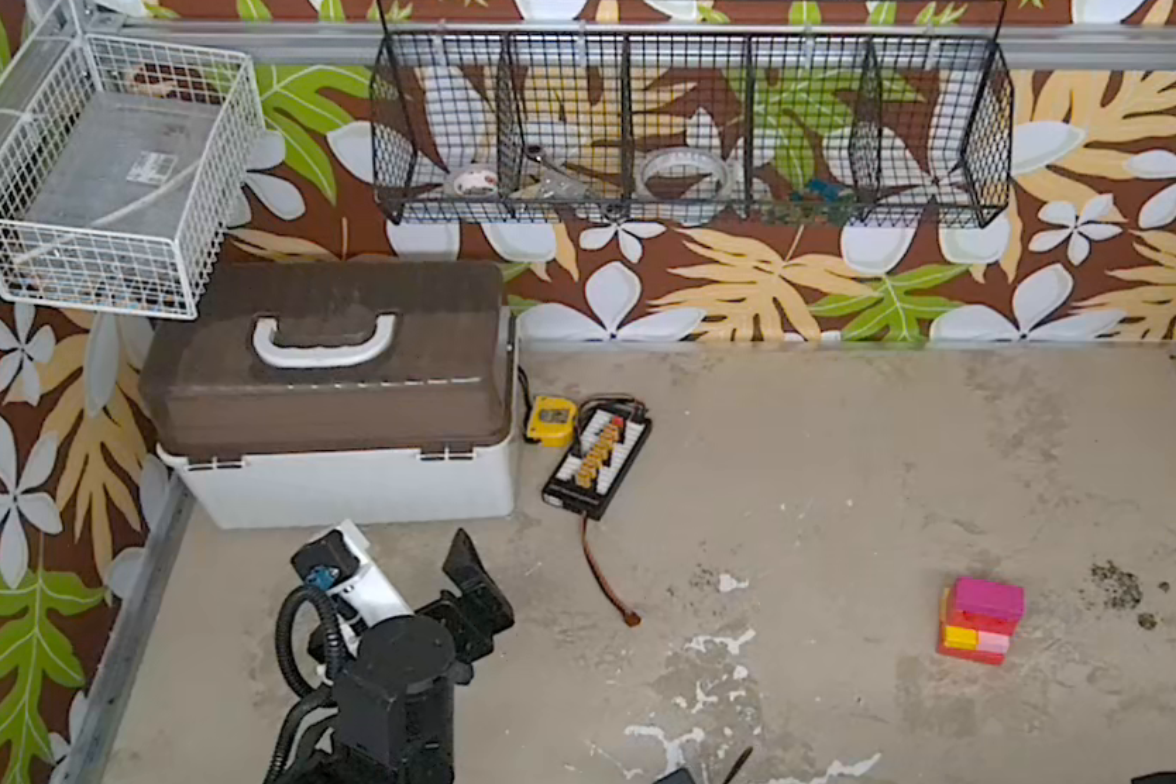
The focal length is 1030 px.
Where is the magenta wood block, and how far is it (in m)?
(994, 625), 0.940 m
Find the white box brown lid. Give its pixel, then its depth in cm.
(415, 380), 89.0 cm
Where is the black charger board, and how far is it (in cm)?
(614, 429), 112.8 cm
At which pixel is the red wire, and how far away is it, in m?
(631, 615), 1.001 m
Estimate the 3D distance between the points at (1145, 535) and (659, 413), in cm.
53.1
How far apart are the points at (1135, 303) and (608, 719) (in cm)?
79.3
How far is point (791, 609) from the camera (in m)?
1.012
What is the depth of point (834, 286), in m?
1.203
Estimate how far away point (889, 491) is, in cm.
108.9
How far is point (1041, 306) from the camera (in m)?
1.225
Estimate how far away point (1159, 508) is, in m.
1.096
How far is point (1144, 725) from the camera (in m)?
0.941
